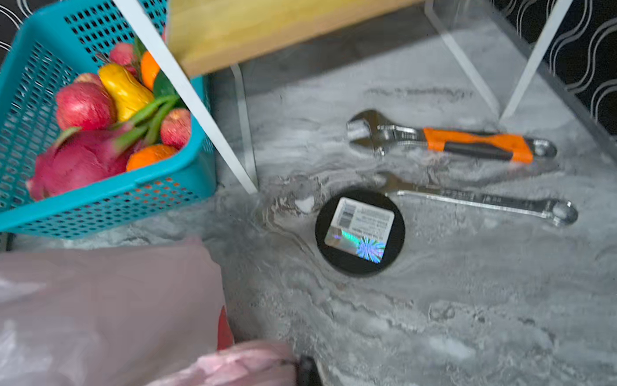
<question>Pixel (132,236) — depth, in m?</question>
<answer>The depth is 0.339 metres.</answer>
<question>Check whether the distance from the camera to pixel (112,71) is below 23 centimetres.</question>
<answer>Nope</answer>
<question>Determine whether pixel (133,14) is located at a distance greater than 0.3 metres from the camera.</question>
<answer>Nope</answer>
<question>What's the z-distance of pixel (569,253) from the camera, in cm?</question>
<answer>25.6 centimetres.</answer>
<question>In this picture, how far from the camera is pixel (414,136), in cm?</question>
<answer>Close to 32.7 centimetres.</answer>
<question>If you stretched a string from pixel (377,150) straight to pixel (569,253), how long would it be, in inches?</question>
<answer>roughly 7.4 inches</answer>
